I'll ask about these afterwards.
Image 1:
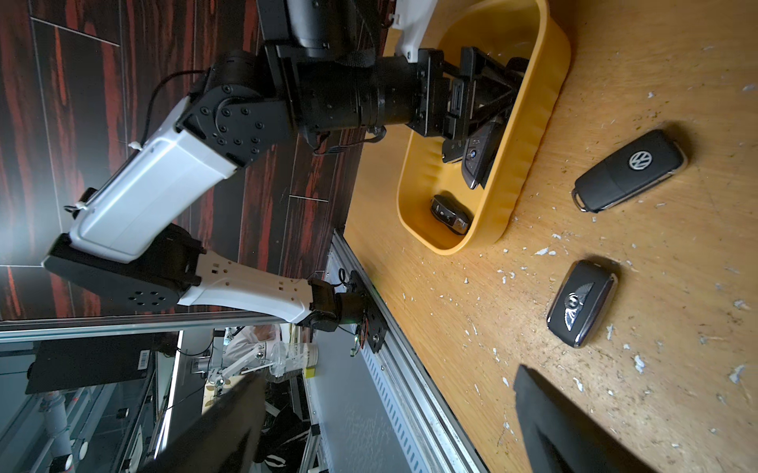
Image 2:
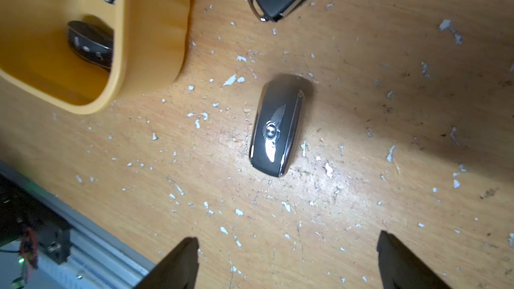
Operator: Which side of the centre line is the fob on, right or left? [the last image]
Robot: left
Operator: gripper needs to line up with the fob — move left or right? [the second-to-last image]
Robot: right
